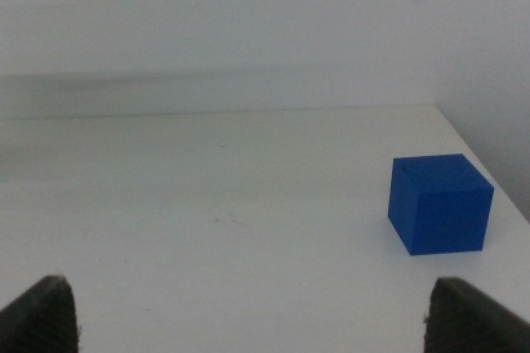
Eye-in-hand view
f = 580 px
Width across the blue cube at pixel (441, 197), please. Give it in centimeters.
7.2
